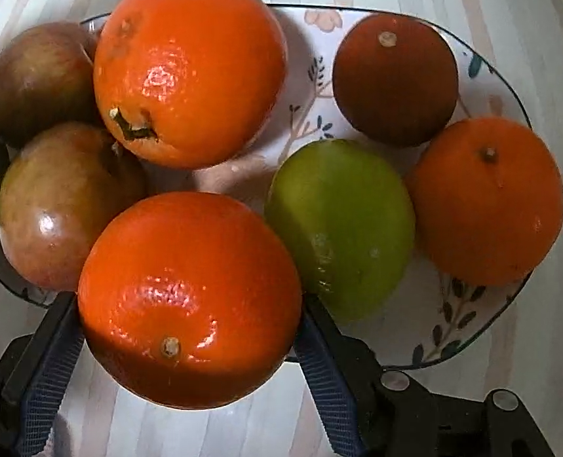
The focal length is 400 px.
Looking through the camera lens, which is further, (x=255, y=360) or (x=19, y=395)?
(x=255, y=360)

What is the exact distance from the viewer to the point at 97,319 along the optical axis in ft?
0.298

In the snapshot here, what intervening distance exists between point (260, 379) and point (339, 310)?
0.040m

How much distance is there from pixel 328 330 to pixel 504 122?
0.099m

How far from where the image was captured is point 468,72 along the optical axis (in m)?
0.170

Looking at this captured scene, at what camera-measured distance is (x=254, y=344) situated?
9.4 centimetres

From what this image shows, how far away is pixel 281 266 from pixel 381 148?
9.0cm

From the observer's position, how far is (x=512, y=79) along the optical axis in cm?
19.5

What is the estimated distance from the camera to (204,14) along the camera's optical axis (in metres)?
0.119

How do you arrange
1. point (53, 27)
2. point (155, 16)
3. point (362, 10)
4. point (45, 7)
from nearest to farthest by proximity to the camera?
1. point (155, 16)
2. point (53, 27)
3. point (362, 10)
4. point (45, 7)

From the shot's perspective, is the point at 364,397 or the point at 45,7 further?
the point at 45,7

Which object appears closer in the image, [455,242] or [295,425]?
[455,242]

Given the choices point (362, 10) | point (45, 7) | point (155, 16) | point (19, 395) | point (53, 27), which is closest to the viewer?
point (19, 395)

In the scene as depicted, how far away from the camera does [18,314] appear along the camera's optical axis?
0.175m

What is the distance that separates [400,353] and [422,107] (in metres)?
0.089

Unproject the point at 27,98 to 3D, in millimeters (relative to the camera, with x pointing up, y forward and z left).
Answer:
(52, 134, 100)

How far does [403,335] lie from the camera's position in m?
0.148

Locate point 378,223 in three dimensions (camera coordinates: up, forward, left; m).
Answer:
(0.001, 0.125, -0.031)

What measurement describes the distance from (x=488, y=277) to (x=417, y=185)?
4.2 centimetres

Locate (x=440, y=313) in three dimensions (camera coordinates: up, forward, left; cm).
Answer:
(-3.4, 15.3, -6.5)

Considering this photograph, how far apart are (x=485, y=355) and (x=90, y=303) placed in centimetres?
16.5

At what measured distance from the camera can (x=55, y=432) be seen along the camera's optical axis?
16.1cm

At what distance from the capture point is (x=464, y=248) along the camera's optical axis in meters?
0.127
